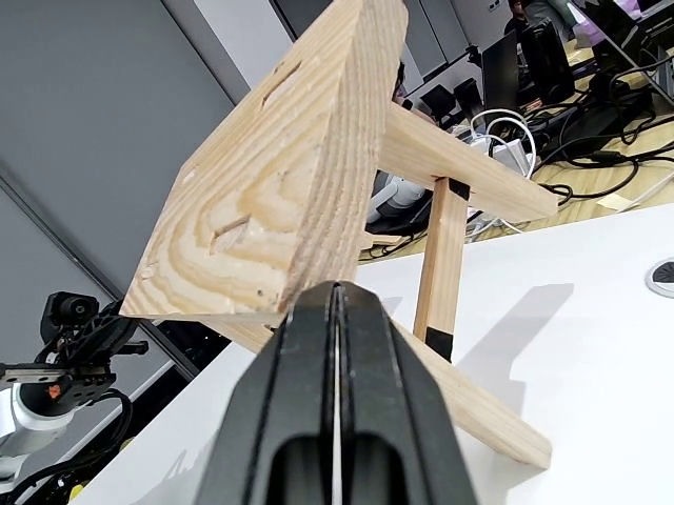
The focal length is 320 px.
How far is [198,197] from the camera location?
20.6 centimetres

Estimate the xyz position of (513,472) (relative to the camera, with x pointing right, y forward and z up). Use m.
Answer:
(0.117, 0.212, -0.134)

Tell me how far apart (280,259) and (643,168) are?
54.2 cm

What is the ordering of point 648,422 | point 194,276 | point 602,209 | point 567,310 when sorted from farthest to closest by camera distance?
point 602,209 → point 567,310 → point 648,422 → point 194,276

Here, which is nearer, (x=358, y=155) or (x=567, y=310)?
(x=358, y=155)

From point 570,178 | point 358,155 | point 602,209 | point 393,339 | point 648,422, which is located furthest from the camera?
point 570,178

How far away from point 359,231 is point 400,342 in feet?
0.197

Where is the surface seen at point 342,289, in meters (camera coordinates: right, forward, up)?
(0.002, 0.093, -0.005)

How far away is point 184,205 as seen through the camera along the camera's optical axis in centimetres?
22.5

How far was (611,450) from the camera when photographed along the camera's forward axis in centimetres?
19.2

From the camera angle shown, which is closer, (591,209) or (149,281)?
(149,281)

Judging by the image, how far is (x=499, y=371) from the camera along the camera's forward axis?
0.284 metres

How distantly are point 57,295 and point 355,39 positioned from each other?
0.327m

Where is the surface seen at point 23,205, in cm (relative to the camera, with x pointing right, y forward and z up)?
(-121.3, 122.6, 25.5)

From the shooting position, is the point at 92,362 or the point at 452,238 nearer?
the point at 452,238

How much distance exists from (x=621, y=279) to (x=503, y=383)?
0.483ft

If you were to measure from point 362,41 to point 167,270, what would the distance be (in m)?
0.160

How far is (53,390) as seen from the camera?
250 millimetres

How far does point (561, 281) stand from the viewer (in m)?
0.328

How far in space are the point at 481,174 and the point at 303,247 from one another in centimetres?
14.4

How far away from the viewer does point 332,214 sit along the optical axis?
0.377 ft

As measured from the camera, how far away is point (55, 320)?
28.4 cm

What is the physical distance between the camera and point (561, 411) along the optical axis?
22.7cm
